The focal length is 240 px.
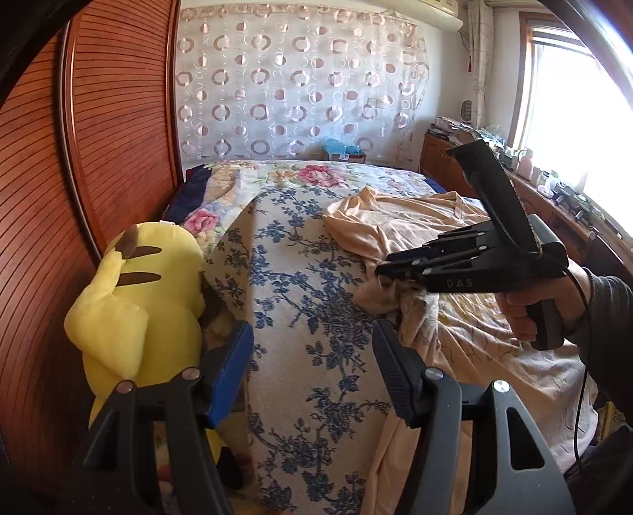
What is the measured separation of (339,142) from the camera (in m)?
1.85

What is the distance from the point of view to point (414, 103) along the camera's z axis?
5.651 feet

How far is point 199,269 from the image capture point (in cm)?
44.7

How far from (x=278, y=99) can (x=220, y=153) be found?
664mm

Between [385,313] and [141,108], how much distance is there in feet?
3.24

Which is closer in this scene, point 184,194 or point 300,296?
point 300,296

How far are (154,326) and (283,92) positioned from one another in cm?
194.5

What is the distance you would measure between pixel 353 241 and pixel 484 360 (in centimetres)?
20.0

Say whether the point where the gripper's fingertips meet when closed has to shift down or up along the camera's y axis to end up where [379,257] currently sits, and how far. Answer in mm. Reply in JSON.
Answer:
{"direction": "up", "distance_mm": 41}

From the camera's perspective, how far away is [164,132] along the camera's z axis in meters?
0.82

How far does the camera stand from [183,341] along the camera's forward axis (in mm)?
329

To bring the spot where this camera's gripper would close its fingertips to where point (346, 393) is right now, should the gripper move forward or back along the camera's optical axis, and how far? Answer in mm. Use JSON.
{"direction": "forward", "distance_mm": 33}

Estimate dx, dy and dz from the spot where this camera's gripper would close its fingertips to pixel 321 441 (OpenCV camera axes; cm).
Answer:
(0.5, 8.6, 0.3)

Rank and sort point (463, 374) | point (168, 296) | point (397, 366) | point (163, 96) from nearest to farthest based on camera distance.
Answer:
point (397, 366) → point (463, 374) → point (168, 296) → point (163, 96)

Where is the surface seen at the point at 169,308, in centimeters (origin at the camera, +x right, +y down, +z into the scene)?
(-23.5, 7.4, 34.2)

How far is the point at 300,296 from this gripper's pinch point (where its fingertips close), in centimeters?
10.7

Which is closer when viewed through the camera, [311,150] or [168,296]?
[168,296]

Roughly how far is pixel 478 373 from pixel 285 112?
2062 millimetres

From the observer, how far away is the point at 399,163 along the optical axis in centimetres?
211.2

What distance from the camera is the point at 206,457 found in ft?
0.14

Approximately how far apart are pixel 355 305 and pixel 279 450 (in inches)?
5.90

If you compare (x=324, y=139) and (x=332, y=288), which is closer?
(x=332, y=288)

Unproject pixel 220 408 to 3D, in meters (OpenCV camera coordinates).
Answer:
(-0.031, 0.048, 0.066)

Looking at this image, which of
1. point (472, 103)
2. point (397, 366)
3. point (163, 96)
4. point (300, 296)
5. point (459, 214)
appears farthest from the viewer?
point (472, 103)

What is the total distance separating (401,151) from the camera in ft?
6.66

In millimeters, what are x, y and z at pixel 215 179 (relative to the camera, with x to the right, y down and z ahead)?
(-447, -379, 994)

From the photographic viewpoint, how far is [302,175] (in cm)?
119.9
